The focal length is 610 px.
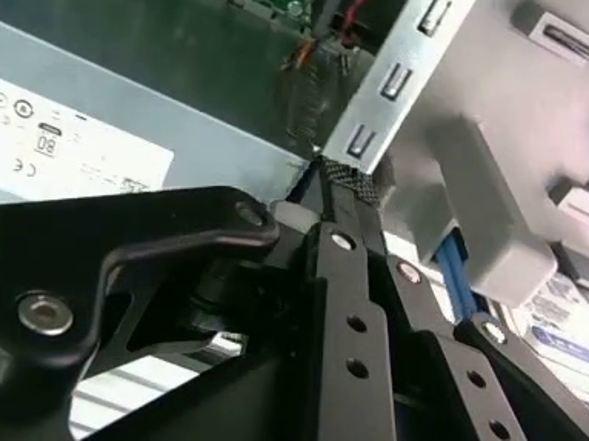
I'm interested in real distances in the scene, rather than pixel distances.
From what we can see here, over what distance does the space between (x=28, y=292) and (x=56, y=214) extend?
0.019 m

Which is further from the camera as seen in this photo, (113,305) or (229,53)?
(229,53)

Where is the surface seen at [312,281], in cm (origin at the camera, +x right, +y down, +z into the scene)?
(0.3, 1.0, 10.2)

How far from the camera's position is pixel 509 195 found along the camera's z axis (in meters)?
0.287

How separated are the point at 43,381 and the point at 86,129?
0.160 m

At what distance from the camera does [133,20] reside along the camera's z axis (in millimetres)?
244

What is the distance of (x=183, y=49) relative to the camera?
0.245 metres

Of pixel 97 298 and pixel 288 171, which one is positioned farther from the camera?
pixel 288 171

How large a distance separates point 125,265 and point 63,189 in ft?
0.497

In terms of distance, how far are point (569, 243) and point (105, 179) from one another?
0.312 m

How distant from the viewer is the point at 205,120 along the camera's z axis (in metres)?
0.209

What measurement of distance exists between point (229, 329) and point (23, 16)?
0.153 metres

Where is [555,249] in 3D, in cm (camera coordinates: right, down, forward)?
(17.4, 1.9, 40.4)

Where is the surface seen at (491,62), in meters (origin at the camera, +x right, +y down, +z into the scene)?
(0.111, -0.090, 0.347)

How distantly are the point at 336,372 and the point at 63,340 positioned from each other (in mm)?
34

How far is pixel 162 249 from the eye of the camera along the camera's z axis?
3.69 inches

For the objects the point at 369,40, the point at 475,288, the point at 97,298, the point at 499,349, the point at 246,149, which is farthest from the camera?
the point at 475,288

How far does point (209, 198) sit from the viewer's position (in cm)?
11.0

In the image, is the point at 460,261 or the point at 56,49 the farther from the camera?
the point at 460,261

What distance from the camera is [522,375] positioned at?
10.7 centimetres

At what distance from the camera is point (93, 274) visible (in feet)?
0.266

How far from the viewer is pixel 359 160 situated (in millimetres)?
199

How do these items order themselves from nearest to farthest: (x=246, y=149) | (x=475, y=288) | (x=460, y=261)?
(x=246, y=149) < (x=475, y=288) < (x=460, y=261)
